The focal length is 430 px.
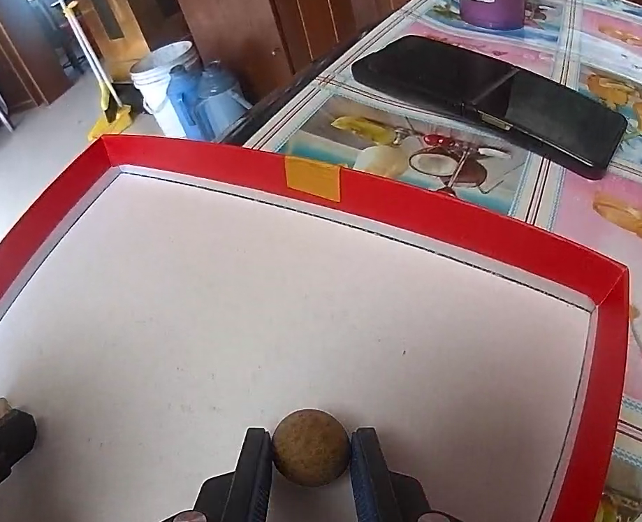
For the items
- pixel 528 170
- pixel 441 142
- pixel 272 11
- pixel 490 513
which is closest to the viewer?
pixel 490 513

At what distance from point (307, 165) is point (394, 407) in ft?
0.318

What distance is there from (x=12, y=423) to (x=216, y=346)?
87 mm

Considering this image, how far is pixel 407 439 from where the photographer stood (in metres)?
0.121

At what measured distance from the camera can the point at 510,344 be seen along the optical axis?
0.446 ft

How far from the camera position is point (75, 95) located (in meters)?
2.700

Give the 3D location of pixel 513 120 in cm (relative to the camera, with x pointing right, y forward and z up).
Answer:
(10.4, 21.1, 8.0)

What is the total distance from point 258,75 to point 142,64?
602 mm

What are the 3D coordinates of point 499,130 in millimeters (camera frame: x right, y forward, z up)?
(98, 216, 75)

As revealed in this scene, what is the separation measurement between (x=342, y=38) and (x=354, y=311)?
55.41 inches

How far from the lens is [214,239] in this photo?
18.5 centimetres

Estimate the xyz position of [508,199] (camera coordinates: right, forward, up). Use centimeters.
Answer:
(8.8, 18.9, 3.1)

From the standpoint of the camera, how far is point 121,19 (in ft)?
5.285

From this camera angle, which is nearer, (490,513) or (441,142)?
(490,513)

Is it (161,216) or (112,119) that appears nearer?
(161,216)

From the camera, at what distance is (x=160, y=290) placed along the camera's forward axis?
0.171 m

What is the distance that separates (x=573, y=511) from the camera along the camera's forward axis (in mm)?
87

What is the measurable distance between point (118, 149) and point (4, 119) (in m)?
3.650

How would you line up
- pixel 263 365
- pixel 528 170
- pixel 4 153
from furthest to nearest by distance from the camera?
pixel 4 153 → pixel 528 170 → pixel 263 365

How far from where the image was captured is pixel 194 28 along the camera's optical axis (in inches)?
55.61

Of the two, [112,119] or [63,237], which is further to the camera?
[112,119]

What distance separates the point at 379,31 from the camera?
0.314m

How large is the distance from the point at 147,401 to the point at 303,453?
0.068 m
